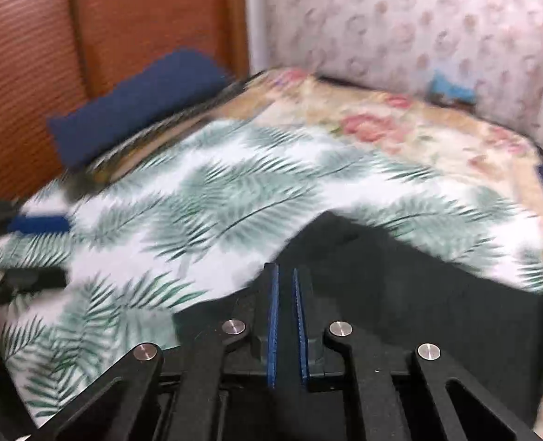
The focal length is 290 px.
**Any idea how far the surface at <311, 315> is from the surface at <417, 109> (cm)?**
129.7 cm

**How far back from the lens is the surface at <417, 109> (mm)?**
It's 1088 mm away.

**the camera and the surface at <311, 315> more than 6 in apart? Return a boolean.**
False

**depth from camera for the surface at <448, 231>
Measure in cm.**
Maybe 25.5 cm.

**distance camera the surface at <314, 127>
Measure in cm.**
About 99.8 cm from the camera.

